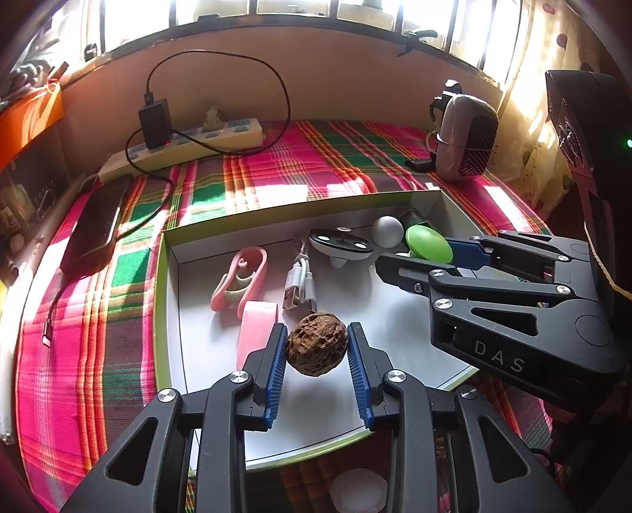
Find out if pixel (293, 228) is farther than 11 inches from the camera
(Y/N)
N
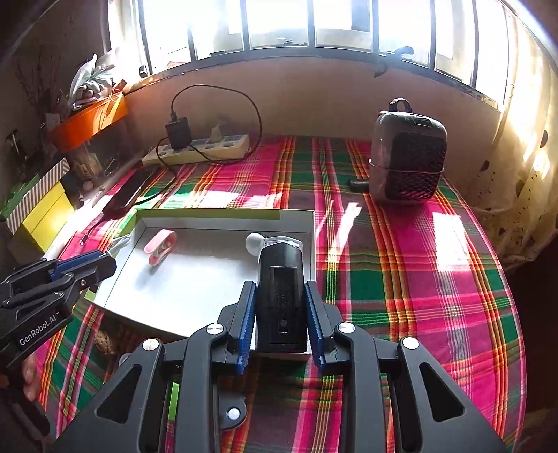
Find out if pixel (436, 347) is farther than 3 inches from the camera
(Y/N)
Y
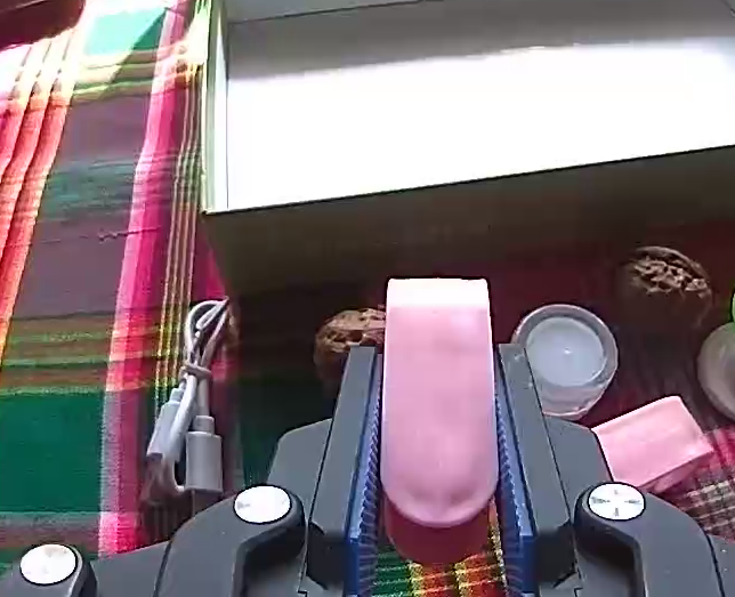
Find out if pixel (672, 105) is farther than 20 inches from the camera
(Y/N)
N
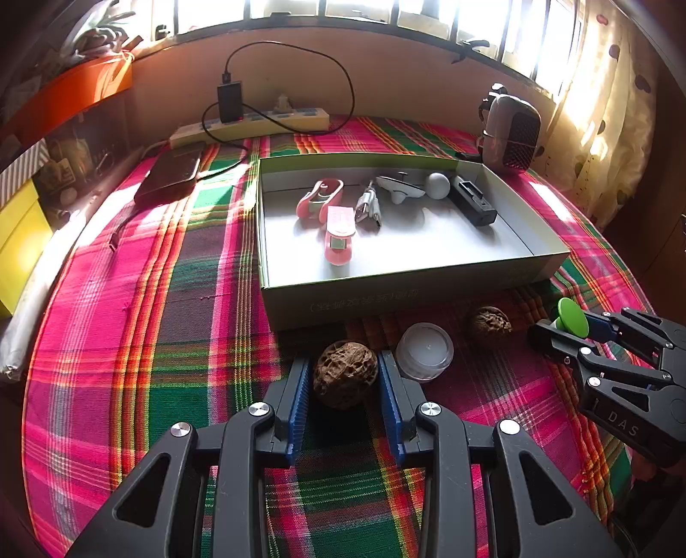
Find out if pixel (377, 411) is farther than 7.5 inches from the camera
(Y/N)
N
